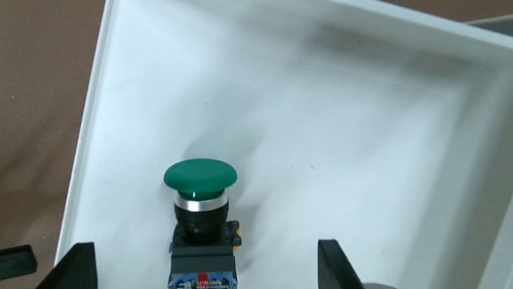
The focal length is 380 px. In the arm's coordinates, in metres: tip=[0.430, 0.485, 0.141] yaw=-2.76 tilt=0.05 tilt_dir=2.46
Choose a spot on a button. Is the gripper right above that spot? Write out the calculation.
Button: at (203, 251)
Spot straight below the gripper: (208, 214)
Error right in the image ≈ -0.003 m
Error up in the image ≈ -0.021 m
Image right, in the arm's axes = (cos(yaw), sin(yaw)) = (cos(-2.76), sin(-2.76)) = (-0.928, -0.372)
Image up, in the arm's axes = (-sin(yaw), cos(yaw)) = (0.372, -0.928)
Move = error right × image right + error up × image up = -0.003 × (-0.928, -0.372) + (-0.021) × (0.372, -0.928) = (-0.005, 0.021) m
Target = tip + move = (0.430, 0.485) + (-0.005, 0.021) = (0.425, 0.506) m
Distance to move = √((-0.005)² + 0.021²) = 0.022 m
Lined up (within 0.02 m)? 0.022 ≥ 0.02, so no
